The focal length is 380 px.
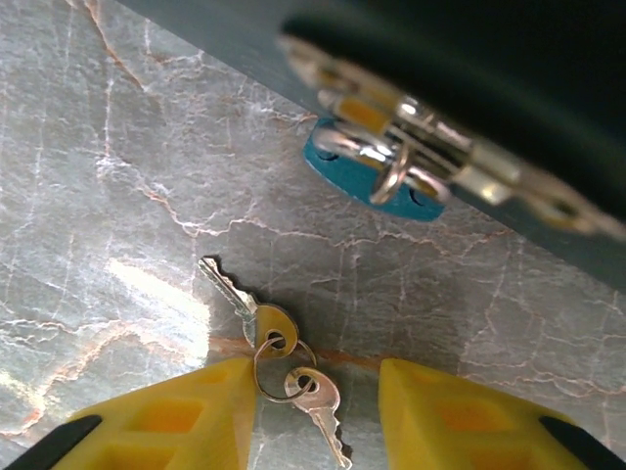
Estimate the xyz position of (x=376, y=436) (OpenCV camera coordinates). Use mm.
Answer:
(15, 51, 95)

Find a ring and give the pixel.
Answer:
(284,370)

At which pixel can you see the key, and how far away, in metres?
(235, 294), 0.093 metres

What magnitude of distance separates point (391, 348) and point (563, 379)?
4.1 centimetres

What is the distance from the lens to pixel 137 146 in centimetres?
8.9

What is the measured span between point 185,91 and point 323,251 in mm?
48

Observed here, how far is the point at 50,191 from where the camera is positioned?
0.093 m

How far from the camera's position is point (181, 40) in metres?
0.085

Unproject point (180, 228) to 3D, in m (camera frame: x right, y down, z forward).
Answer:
(-0.033, -0.001, 0.091)

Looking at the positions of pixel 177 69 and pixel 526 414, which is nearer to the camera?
pixel 526 414

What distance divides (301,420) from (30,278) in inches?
3.06

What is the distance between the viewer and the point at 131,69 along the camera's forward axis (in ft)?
0.286

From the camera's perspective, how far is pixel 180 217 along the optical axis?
9.1 centimetres

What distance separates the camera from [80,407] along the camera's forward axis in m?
0.101

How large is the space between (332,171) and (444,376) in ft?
0.162

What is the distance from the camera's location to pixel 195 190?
0.295 feet

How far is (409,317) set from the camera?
9.0 cm

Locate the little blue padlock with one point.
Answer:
(367, 186)

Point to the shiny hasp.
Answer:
(430,137)
